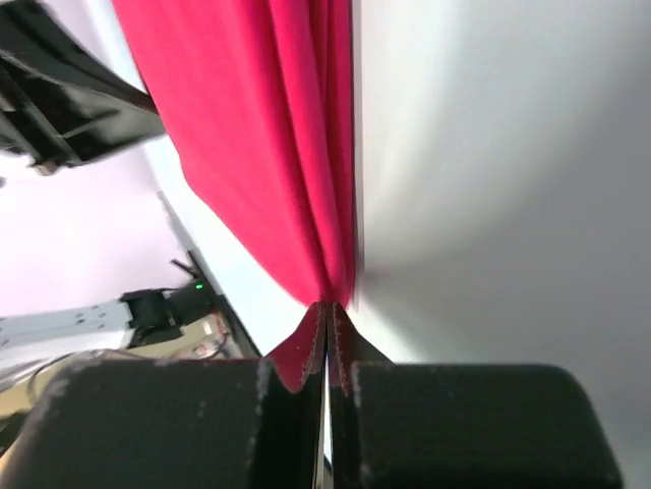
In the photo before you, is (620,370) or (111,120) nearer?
(620,370)

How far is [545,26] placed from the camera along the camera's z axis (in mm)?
76

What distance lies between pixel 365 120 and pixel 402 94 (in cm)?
2.1

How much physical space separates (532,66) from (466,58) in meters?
0.017

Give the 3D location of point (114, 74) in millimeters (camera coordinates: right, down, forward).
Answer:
(-150, -118, 271)

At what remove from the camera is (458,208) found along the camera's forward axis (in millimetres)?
117

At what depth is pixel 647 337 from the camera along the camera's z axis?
8.4 centimetres

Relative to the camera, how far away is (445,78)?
3.97 inches

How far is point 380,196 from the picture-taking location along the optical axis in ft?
0.474

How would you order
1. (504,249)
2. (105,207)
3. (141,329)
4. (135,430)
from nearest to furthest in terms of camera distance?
(135,430)
(504,249)
(141,329)
(105,207)

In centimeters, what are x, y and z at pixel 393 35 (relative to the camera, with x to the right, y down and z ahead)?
(1.8, -5.8, 10.8)

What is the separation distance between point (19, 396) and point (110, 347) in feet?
1.230

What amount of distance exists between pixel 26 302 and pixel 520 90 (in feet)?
3.375

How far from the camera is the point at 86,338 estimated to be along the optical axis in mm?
542

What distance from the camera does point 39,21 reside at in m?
0.252

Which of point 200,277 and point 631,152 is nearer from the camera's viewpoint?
point 631,152

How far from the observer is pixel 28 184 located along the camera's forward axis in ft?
2.364

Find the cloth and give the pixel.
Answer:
(255,133)
